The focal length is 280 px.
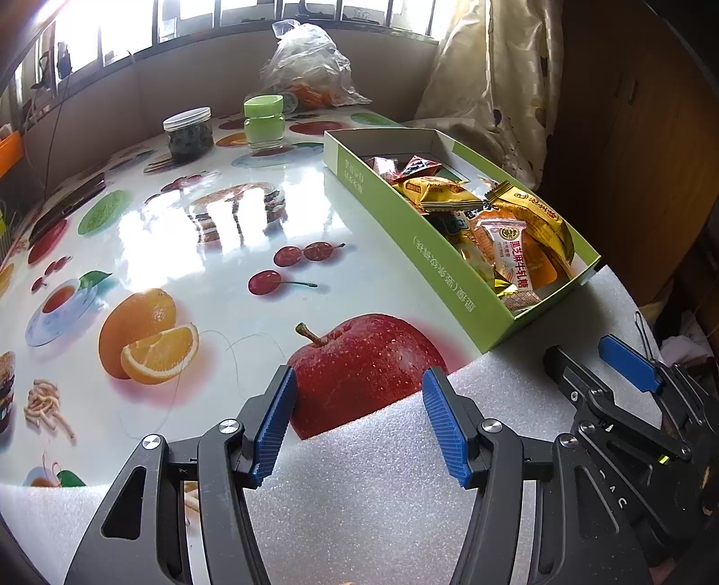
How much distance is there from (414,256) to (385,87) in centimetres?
66.1

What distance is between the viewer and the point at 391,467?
98 mm

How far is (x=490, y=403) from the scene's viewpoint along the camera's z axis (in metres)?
0.119

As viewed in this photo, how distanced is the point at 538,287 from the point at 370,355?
124 mm

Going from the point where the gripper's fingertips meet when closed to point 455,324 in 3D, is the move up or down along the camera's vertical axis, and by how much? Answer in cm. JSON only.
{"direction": "up", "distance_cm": 2.2}

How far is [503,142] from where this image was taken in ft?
1.687

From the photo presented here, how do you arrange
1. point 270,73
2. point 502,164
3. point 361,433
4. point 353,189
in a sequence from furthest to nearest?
point 502,164
point 270,73
point 353,189
point 361,433

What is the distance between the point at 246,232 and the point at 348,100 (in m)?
0.392

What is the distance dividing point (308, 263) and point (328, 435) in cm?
10.6

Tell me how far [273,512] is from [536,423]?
130 mm

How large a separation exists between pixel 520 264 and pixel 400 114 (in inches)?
27.34

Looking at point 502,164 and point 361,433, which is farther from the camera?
point 502,164

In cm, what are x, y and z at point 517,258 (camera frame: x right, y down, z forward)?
(10.2, -2.8, 15.3)

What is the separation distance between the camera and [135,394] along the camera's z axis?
0.348 ft

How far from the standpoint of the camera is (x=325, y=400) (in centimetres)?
12.1

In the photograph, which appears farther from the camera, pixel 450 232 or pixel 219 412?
pixel 450 232

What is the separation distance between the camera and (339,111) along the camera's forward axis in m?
0.436

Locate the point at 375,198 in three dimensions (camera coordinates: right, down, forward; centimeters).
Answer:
(1.3, -7.8, 19.6)

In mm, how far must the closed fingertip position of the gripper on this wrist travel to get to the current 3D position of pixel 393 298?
53

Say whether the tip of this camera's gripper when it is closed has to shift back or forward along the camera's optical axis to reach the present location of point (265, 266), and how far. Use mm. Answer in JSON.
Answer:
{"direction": "forward", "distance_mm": 38}

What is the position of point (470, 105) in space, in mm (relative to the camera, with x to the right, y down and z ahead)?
(306, -530, 561)

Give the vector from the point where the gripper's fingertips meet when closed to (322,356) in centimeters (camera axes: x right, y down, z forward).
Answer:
(-1.7, -0.8, 0.4)

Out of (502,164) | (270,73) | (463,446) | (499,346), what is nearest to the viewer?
(463,446)

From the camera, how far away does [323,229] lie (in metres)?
0.195

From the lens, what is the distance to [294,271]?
16.8 centimetres

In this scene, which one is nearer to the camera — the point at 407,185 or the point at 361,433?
the point at 361,433

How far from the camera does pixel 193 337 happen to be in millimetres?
132
